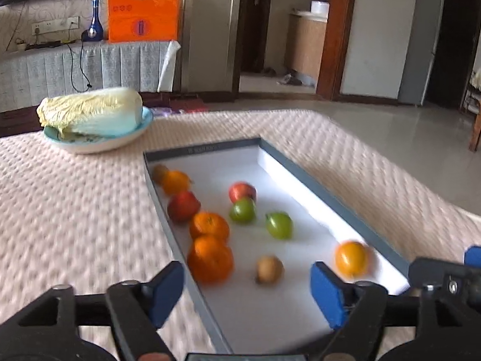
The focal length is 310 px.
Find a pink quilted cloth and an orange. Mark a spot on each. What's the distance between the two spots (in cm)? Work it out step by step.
Pink quilted cloth: at (15, 216), depth ~ 30.8 cm
Orange: at (212, 224), depth ~ 28.8 cm
Gap across the image ~ 25.5 cm
Depth gap = 30.8 - 28.8 = 2.0 cm
Total distance = sqrt(gap across the image**2 + depth gap**2) = sqrt(25.5**2 + 2.0**2) = 25.6 cm
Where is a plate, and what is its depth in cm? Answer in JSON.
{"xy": [75, 147], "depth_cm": 42.9}
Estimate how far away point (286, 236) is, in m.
0.315
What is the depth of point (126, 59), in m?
1.552
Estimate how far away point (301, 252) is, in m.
0.309
